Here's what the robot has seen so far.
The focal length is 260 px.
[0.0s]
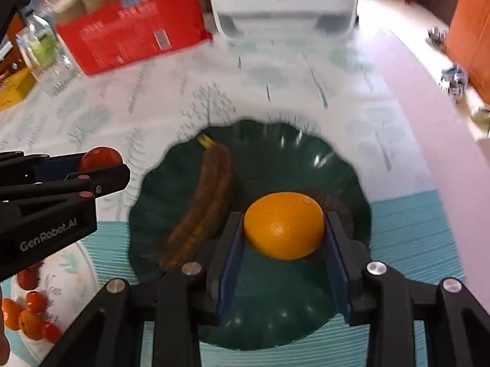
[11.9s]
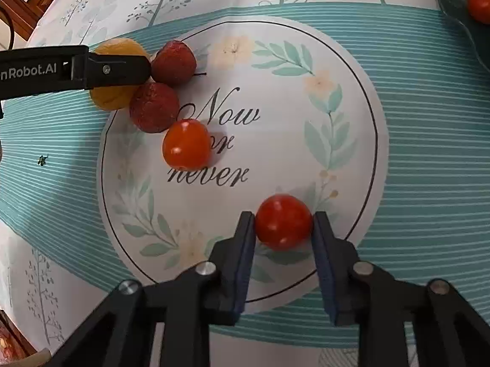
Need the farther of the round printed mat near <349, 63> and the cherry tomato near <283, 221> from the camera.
round printed mat
